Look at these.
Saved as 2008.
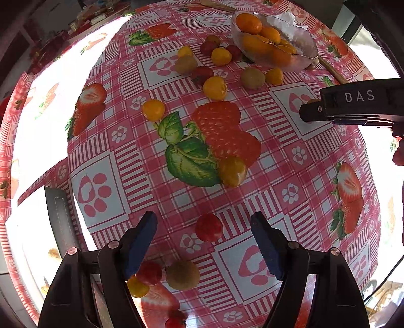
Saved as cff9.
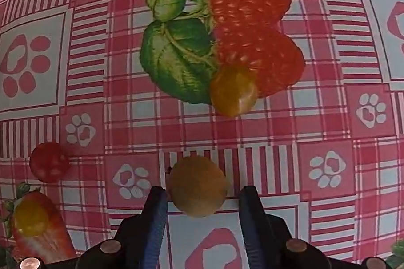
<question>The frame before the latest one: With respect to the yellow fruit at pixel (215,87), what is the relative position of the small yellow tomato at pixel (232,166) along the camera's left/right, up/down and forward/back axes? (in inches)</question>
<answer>right: 0.4, down: 2.9 and back: 0.6</answer>
